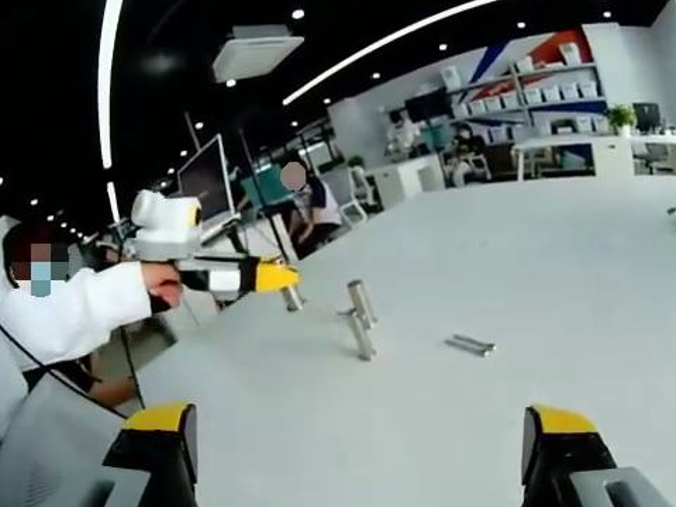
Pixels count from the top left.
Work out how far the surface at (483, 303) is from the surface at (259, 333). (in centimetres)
Looks like 35.1 cm.
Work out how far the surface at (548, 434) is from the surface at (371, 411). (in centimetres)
Looks like 20.5 cm.
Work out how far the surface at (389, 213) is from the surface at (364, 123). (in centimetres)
Looks like 507.0 cm.
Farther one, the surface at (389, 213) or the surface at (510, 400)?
The more distant is the surface at (389, 213).
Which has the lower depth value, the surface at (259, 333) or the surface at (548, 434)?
The surface at (548, 434), I think.
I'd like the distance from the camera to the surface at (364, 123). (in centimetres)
549.0 cm.
